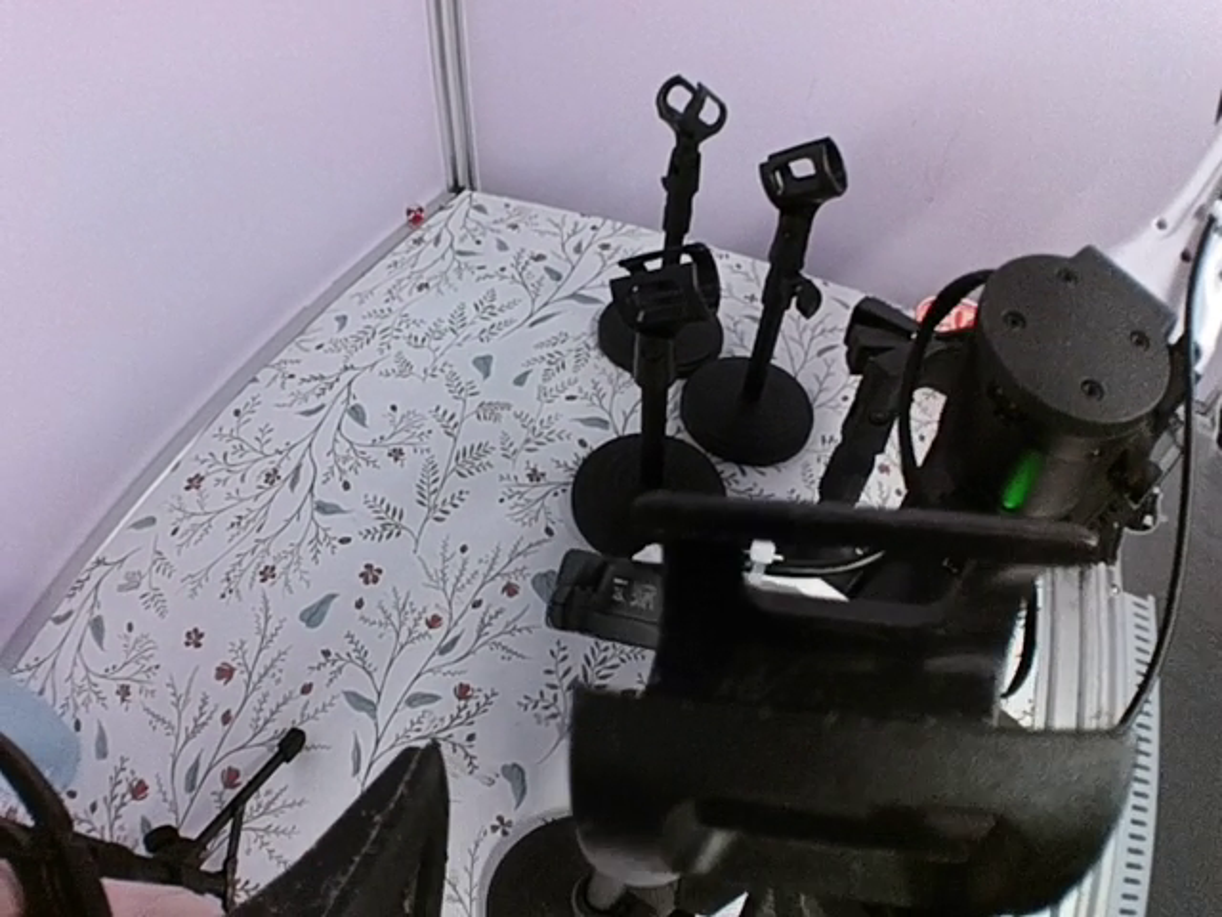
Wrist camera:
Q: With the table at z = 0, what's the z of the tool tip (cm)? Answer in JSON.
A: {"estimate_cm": 28}
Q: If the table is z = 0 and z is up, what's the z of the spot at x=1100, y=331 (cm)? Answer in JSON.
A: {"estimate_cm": 31}
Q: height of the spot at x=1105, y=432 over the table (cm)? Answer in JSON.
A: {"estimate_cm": 30}
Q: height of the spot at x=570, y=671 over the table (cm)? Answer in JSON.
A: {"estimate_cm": 0}
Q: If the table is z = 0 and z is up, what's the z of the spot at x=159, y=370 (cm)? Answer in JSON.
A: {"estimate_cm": 5}
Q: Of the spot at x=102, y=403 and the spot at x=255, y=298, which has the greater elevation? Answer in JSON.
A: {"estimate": "spot at x=102, y=403"}
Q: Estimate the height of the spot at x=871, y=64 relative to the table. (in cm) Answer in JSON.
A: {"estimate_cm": 23}
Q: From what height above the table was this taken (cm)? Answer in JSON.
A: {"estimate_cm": 39}
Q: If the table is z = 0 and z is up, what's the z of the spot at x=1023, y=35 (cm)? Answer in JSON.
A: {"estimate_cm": 31}
